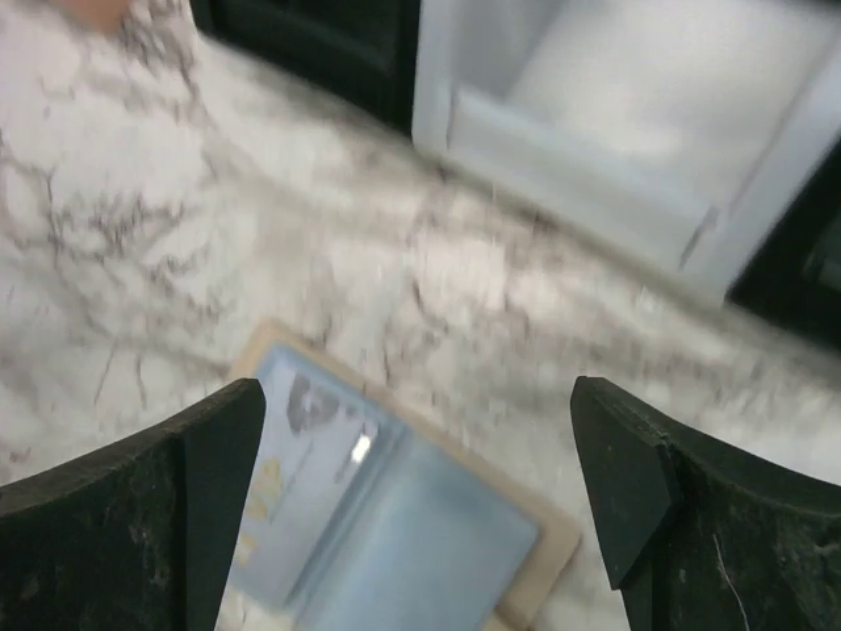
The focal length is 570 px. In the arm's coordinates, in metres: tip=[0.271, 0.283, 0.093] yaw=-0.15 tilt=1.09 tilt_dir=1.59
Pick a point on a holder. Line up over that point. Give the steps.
Holder: pixel (396, 527)
Where the gripper would land: (487, 401)
Error right in the picture ≈ -0.034 m
Error up in the picture ≈ -0.048 m
Picture right, in the arm's axes = (cos(yaw), sin(yaw)) = (cos(-0.15), sin(-0.15)) = (0.989, -0.149)
Picture up, in the arm's axes = (-sin(yaw), cos(yaw)) = (0.149, 0.989)
Move = error right × picture right + error up × picture up = -0.034 × (0.989, -0.149) + (-0.048) × (0.149, 0.989) = (-0.041, -0.042) m
Target = tip + move = (0.271, 0.283) + (-0.041, -0.042) = (0.230, 0.241) m
Length of the move = √((-0.041)² + (-0.042)²) = 0.059 m
Lined up before moving (within 0.02 m)? 0.059 ≥ 0.02, so no
